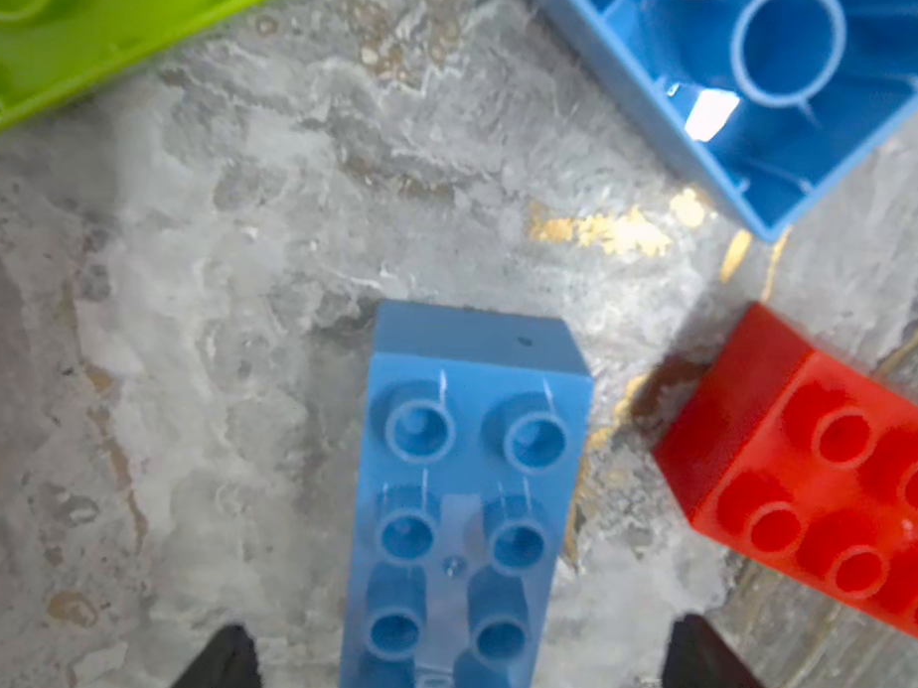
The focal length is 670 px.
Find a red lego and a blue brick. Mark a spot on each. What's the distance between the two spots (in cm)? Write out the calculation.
Red lego: at (814, 471), depth ≈ 10.0 cm
Blue brick: at (476, 379), depth ≈ 9.1 cm
Difference across the image ≈ 5.3 cm
Depth difference = 10.0 − 9.1 = 0.9 cm
Distance = √(difference across the image² + depth difference²) = √(5.3² + 0.9²) = 5.4 cm
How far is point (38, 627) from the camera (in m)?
0.12
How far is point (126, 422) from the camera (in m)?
0.11
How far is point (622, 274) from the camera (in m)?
0.11
